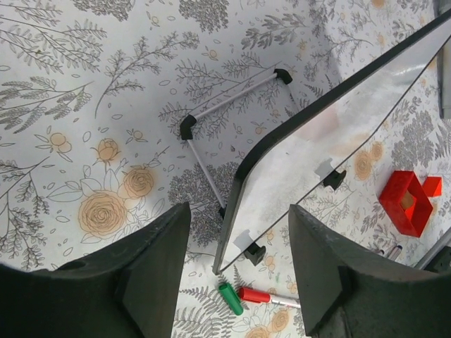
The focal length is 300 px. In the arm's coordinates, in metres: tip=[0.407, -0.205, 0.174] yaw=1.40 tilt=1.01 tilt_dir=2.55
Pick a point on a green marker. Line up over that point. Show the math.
Green marker: at (225, 289)
Going straight down, the gripper lands at: (146, 192)
Offset right in the image ~ 0.082 m
Offset up in the image ~ -0.105 m
Image right, in the arm's axes = (cos(yaw), sin(yaw)) = (cos(1.40), sin(1.40)) = (0.170, 0.985)
Image up, in the arm's axes = (-sin(yaw), cos(yaw)) = (-0.985, 0.170)
Move = offset right * image right + offset up * image up = 0.082 * (0.170, 0.985) + (-0.105) * (-0.985, 0.170) = (0.117, 0.063) m
Target = tip + move = (0.407, -0.205) + (0.117, 0.063) = (0.524, -0.142) m
Length of the move = sqrt(0.117**2 + 0.063**2) = 0.133 m
Lined up to begin with (within 0.02 m)? 0.133 >= 0.02, so no
